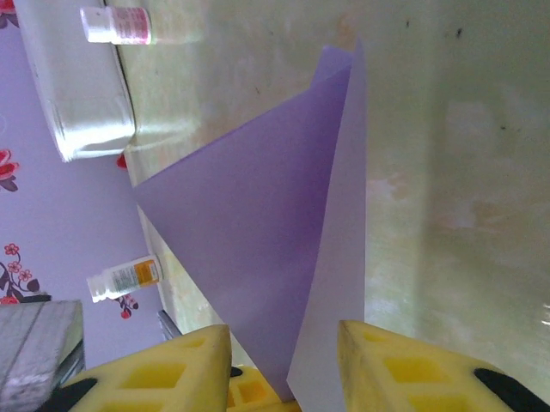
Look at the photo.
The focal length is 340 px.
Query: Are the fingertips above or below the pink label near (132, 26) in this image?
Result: Below
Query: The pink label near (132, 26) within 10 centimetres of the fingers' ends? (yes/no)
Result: No
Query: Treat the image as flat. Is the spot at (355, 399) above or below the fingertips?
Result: Below
